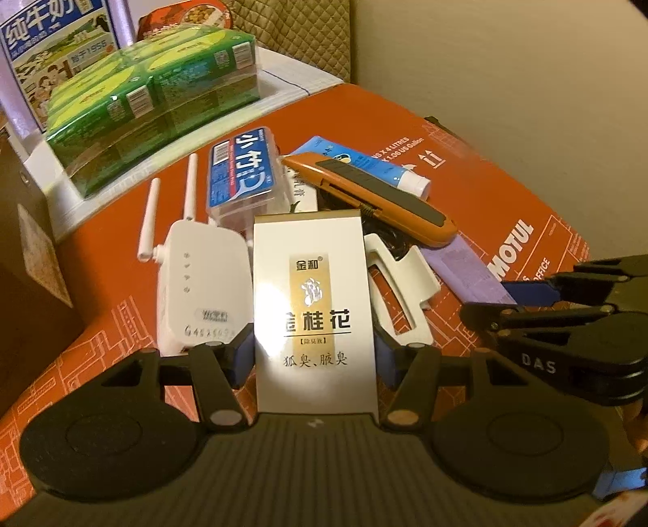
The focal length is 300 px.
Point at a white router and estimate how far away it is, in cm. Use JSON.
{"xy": [198, 279], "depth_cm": 16.7}
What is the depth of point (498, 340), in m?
0.133
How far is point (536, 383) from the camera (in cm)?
6.2
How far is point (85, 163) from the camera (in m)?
0.246
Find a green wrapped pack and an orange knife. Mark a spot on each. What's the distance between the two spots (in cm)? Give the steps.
Green wrapped pack: at (150, 101), depth ~ 25.8 cm
Orange knife: at (372, 198), depth ~ 21.5 cm
Difference across the image ~ 25.3 cm
Depth difference = 25.8 - 21.5 = 4.3 cm
Distance = sqrt(difference across the image**2 + depth difference**2) = sqrt(25.3**2 + 4.3**2) = 25.7 cm
